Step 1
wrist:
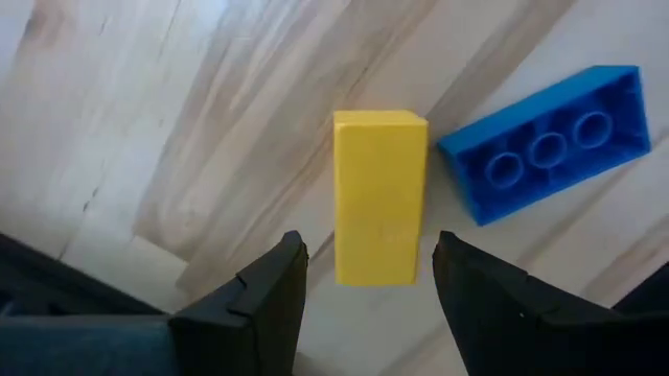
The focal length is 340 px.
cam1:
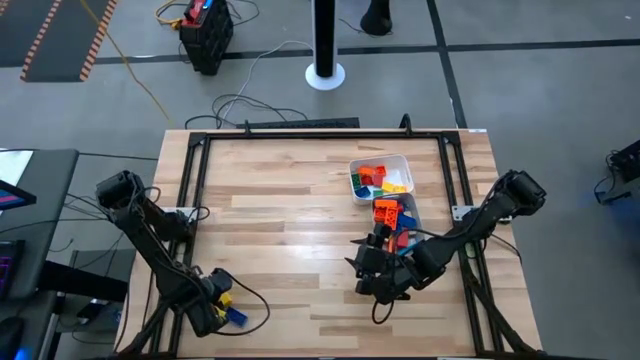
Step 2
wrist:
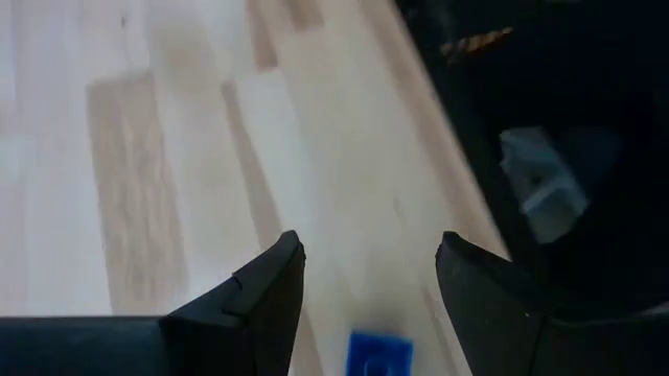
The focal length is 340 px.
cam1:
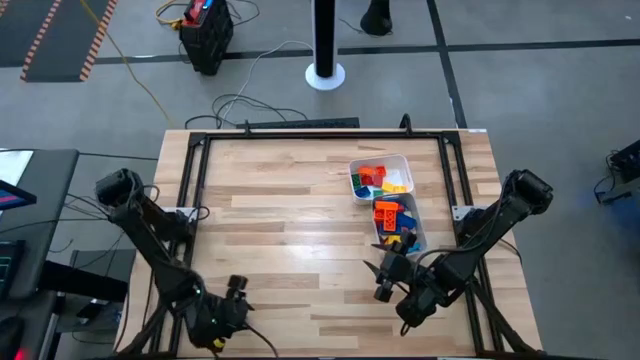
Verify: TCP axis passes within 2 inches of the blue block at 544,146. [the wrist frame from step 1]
No
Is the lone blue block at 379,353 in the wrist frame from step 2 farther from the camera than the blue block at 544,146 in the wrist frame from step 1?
Yes
